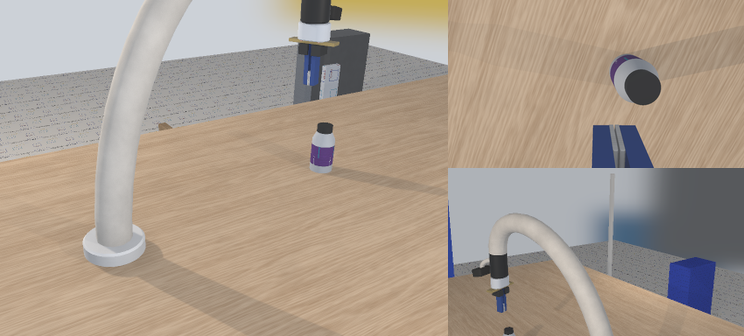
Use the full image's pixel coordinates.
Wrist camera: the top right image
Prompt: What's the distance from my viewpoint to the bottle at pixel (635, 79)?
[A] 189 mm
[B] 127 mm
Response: A

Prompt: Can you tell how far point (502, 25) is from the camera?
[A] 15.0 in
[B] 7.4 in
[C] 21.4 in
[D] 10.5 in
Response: D

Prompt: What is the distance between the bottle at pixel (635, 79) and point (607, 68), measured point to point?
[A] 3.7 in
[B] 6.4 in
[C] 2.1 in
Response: A

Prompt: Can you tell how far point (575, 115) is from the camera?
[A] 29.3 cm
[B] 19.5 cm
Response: A

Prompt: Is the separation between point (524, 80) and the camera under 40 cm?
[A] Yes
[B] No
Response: A

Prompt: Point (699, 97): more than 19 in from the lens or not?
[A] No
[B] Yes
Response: A

